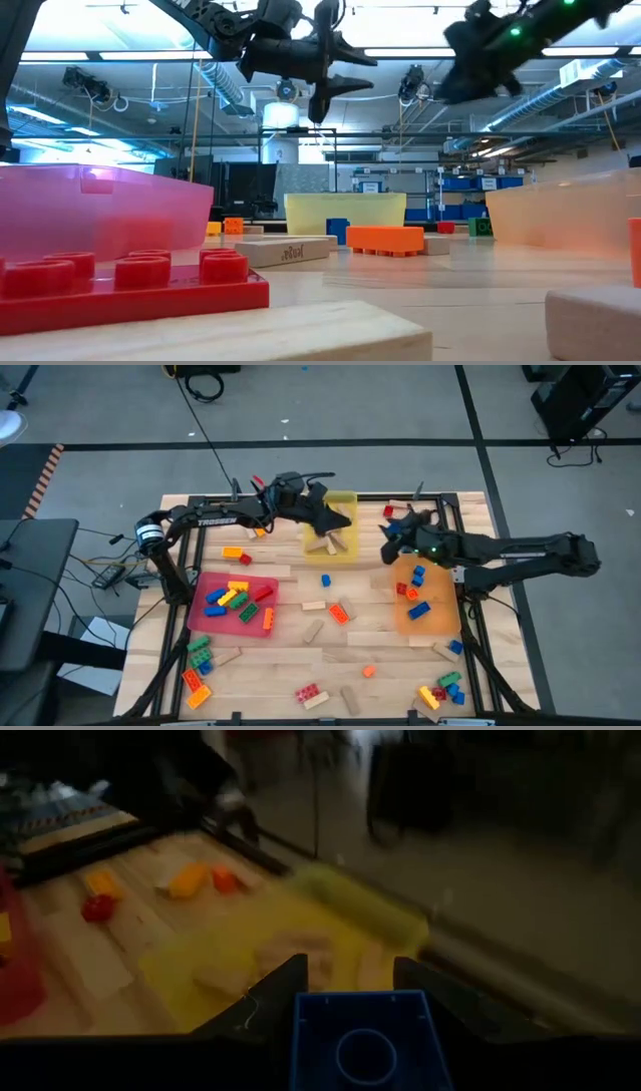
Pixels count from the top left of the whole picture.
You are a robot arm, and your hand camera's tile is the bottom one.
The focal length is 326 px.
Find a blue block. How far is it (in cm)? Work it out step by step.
Pixel: (361, 1046)
Edge pixels: (293, 1040), (437, 1040)
Size in the image = 437 − 293 = 144 px
Real size ≈ 3.2 cm
Depth = focal length × real size ÷ size in the image = 326 × 3.2 ÷ 144 = 7.2 cm
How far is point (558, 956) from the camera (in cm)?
158.2
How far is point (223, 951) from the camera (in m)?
0.401
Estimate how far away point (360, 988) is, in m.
0.354
